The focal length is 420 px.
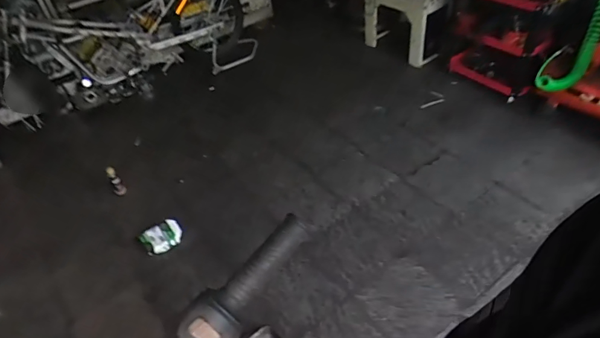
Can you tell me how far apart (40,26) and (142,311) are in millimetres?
1634

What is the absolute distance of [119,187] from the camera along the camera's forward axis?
2.013m

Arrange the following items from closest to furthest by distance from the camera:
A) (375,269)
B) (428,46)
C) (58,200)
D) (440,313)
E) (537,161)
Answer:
(440,313), (375,269), (537,161), (58,200), (428,46)

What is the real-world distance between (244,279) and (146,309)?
4.214 ft

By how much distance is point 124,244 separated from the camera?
1.717 m

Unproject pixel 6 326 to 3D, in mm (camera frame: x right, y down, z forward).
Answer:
(-1122, 604, 1623)

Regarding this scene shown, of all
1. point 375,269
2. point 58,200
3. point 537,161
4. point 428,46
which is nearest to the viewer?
point 375,269

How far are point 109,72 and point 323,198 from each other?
1538 millimetres

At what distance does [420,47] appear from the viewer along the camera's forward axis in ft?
8.131

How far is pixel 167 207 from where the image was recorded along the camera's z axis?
1903 mm

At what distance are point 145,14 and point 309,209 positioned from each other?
159.6 centimetres

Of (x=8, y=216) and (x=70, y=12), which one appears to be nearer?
(x=8, y=216)

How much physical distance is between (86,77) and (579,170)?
2.614m

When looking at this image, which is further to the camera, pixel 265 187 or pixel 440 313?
pixel 265 187

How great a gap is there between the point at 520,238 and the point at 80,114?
7.641 feet

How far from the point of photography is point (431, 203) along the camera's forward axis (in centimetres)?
176.7

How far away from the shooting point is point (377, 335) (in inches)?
56.69

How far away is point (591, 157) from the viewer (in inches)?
70.66

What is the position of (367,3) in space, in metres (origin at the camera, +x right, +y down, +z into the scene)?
(0.412, -1.003, 2.575)

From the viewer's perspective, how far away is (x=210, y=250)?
1.758 metres

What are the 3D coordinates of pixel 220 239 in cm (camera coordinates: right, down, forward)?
(-33.0, 29.5, 176.2)

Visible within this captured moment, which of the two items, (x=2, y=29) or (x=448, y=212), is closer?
(x=448, y=212)

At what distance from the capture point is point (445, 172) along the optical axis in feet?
6.216
